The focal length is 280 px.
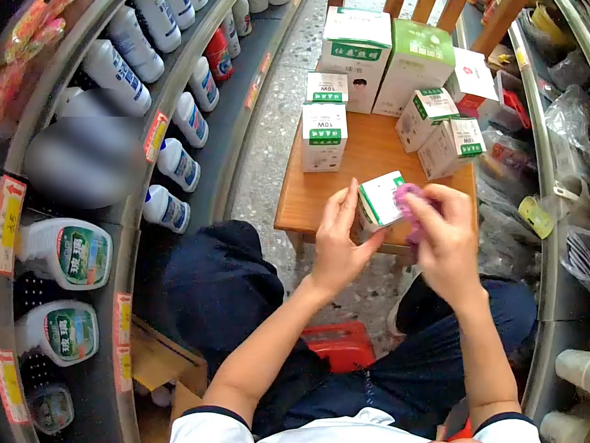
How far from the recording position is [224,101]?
2.829ft

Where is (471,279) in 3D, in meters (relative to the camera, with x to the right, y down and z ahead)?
(0.188, 0.063, 0.257)

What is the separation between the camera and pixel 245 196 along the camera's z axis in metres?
0.93

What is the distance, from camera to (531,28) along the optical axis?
0.51 m

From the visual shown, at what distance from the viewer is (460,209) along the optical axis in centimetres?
26.2

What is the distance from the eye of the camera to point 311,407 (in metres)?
0.37

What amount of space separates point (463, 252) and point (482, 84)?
314mm

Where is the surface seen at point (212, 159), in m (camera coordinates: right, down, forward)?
(-0.255, -0.185, 0.817)

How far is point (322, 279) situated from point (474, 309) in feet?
0.63

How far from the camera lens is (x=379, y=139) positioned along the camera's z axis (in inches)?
19.82

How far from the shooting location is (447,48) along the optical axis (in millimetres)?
335

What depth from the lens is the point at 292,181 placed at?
1.585 feet

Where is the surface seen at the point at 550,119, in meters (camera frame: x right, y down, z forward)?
(0.590, -0.262, 0.434)

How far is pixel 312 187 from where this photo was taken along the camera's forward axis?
495mm
